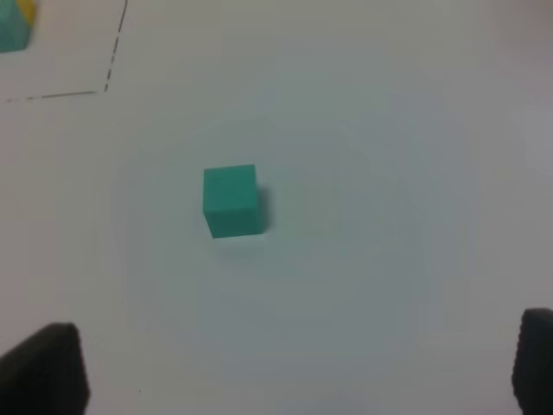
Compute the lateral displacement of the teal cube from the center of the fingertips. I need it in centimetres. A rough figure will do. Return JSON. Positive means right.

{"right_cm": -3}

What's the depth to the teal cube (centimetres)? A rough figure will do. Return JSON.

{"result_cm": 39}

